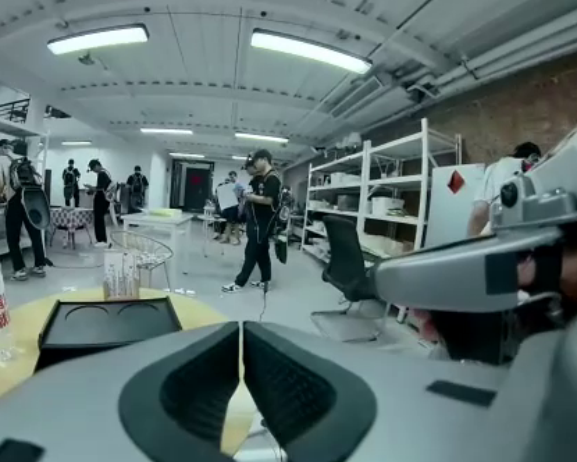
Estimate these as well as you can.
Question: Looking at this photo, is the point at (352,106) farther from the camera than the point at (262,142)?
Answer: No

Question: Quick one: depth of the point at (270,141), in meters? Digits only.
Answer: 4.59

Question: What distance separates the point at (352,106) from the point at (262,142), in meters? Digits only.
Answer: 2.35

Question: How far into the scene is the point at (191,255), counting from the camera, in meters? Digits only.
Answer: 3.24

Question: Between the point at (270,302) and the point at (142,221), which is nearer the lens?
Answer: point at (142,221)

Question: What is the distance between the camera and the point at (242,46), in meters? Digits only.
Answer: 1.93

